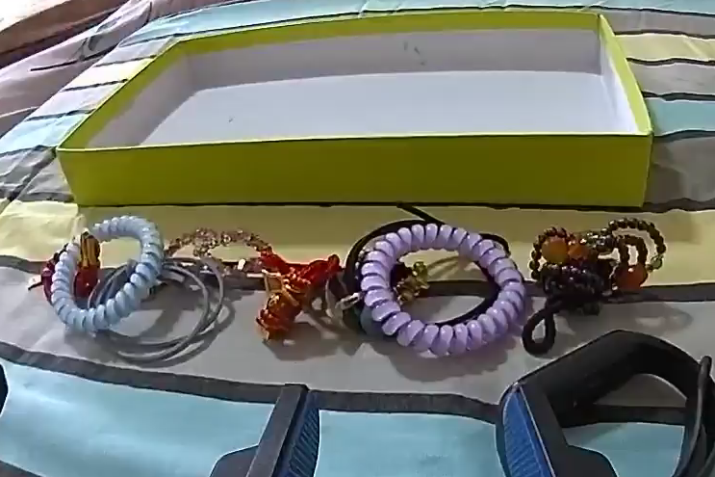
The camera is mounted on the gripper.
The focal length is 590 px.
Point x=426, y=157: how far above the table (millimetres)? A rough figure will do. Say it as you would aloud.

Twenty-one millimetres

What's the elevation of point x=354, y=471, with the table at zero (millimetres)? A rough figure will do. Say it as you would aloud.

Zero millimetres

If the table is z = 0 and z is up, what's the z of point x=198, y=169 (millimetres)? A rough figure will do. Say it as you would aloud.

Eighteen millimetres

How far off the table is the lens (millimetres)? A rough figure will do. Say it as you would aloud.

One hundred forty-four millimetres

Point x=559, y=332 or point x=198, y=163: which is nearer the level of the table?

Point x=559, y=332

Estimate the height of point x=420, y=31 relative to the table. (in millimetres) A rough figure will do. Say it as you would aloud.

Nineteen millimetres

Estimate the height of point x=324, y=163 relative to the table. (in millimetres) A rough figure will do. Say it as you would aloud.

Nineteen millimetres

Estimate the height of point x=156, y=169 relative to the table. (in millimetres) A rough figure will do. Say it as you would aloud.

Nineteen millimetres

